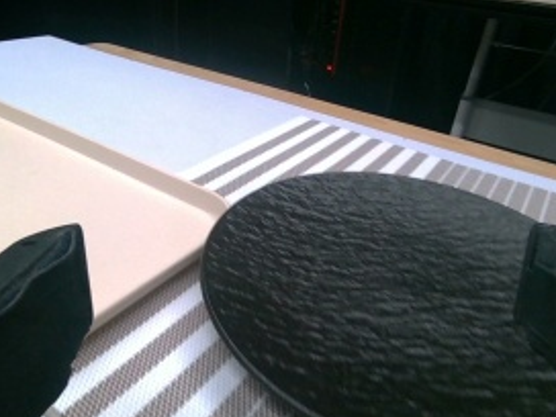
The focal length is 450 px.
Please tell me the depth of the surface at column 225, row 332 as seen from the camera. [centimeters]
17.9 cm

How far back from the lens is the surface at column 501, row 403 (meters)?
0.170 m

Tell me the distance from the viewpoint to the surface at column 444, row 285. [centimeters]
23.8 cm

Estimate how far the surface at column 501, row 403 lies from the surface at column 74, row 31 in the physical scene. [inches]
45.9 in

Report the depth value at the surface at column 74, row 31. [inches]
41.3 in

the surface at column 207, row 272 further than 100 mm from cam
yes

